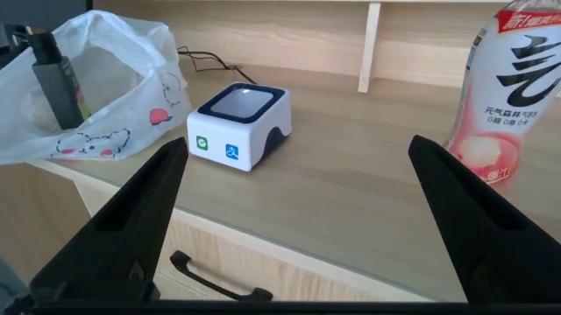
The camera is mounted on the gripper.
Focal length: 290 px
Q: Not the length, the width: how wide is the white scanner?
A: About 136 millimetres.
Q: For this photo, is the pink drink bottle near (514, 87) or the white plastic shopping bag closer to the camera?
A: The pink drink bottle.
